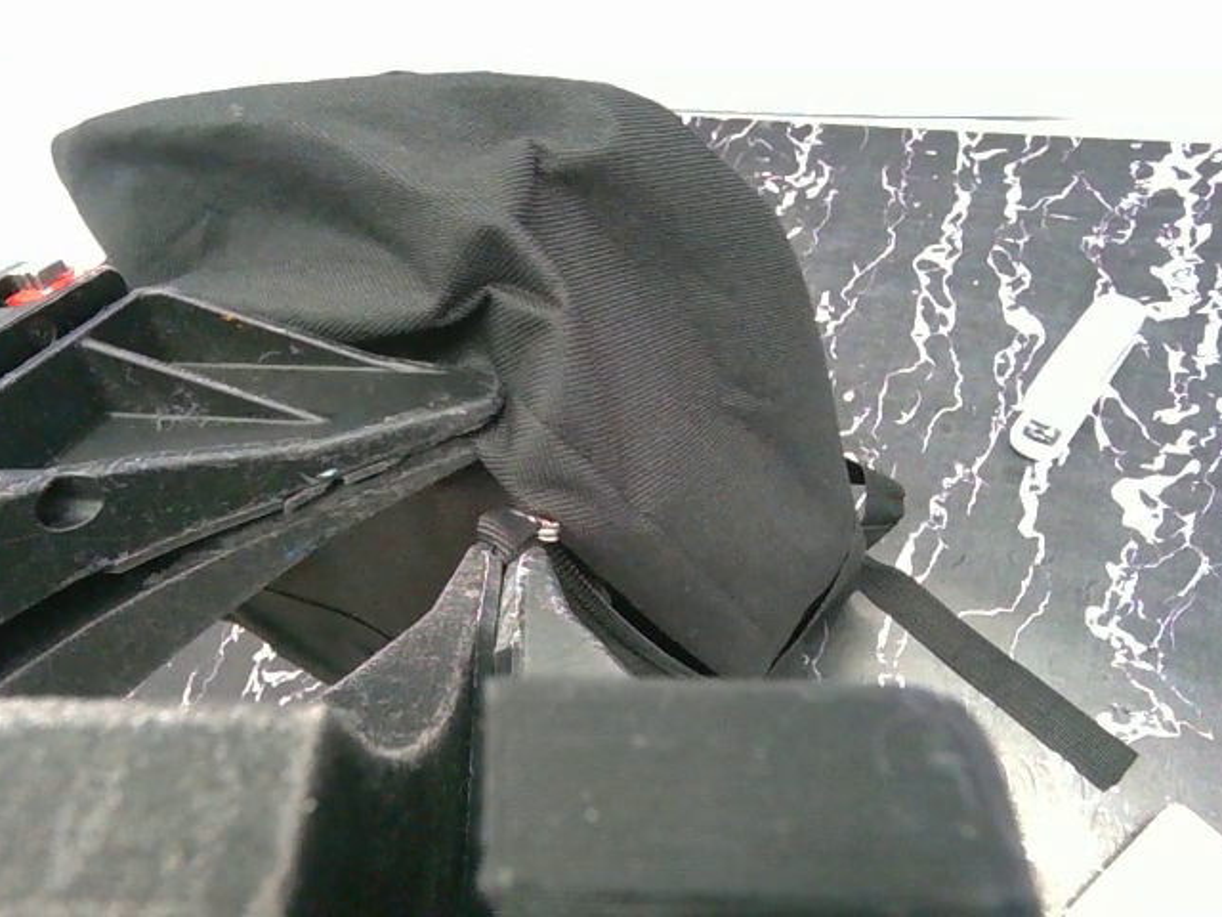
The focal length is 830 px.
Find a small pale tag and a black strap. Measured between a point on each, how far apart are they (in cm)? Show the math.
Small pale tag: at (1075, 373), depth ≈ 47.5 cm
Black strap: at (990, 673), depth ≈ 44.4 cm
Offset across the image ≈ 17.8 cm
Depth offset = 47.5 - 44.4 = 3.1 cm
Total distance = sqrt(offset across the image^2 + depth offset^2) = sqrt(17.8^2 + 3.1^2) = 18.1 cm
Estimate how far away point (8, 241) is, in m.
0.623
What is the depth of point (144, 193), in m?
0.193
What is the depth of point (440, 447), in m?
0.162
